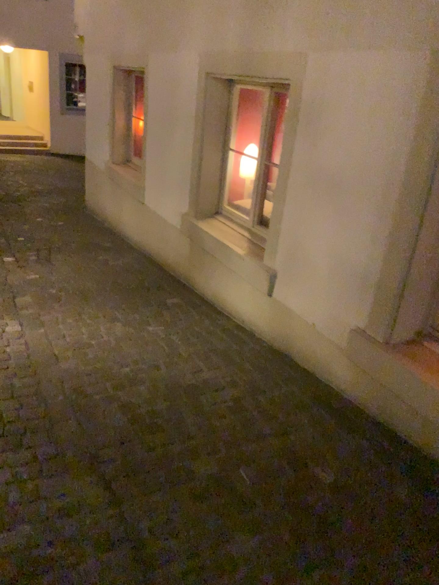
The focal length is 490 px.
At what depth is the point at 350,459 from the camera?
75.9 inches

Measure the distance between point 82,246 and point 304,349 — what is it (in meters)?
2.99

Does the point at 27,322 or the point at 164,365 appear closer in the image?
the point at 164,365

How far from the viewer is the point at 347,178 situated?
88.7 inches

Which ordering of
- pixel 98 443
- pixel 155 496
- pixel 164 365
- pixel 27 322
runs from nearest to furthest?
pixel 155 496, pixel 98 443, pixel 164 365, pixel 27 322

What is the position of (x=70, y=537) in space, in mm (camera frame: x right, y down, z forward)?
(-465, 791, 1535)

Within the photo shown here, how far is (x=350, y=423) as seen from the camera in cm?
217

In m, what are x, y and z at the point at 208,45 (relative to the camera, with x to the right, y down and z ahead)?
(-0.07, -1.67, 3.38)

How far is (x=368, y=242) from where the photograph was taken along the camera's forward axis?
2.18 metres

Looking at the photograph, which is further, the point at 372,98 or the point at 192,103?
the point at 192,103

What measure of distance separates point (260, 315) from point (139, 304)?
38.3 inches

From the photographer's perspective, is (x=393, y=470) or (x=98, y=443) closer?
(x=393, y=470)

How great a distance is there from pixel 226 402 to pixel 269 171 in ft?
5.38

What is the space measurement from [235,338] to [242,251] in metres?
0.55

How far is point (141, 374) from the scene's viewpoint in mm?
2549

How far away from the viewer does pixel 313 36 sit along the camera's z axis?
237cm

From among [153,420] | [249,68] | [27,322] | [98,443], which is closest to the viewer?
[98,443]

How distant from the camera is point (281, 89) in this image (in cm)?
298

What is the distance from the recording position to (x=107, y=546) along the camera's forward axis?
1520mm

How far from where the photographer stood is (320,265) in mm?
2494

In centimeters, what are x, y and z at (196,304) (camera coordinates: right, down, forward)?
(-16, 13, 356)

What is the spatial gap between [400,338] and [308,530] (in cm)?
96

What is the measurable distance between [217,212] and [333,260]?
1.61 meters
